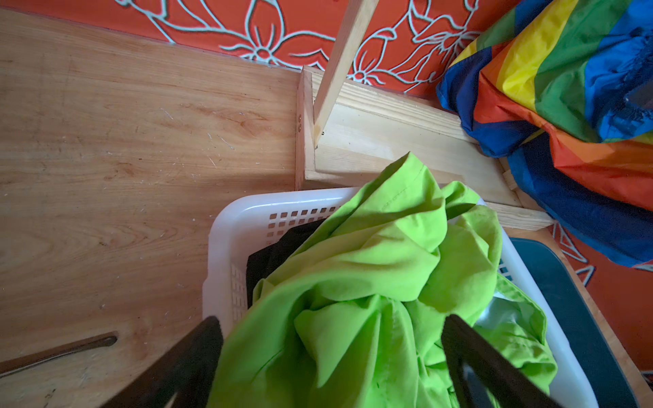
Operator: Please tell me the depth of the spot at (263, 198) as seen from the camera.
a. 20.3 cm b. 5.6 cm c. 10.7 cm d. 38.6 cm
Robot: a. 20.3 cm
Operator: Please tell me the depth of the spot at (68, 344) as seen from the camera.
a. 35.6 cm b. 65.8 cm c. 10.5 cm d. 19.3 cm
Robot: d. 19.3 cm
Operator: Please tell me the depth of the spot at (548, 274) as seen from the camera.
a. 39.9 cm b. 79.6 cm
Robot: a. 39.9 cm
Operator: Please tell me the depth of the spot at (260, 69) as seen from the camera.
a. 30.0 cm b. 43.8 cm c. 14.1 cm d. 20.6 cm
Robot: b. 43.8 cm
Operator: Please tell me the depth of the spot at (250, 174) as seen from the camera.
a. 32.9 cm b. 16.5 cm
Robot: a. 32.9 cm
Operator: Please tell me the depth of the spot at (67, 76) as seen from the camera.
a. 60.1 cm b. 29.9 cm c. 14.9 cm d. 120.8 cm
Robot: b. 29.9 cm
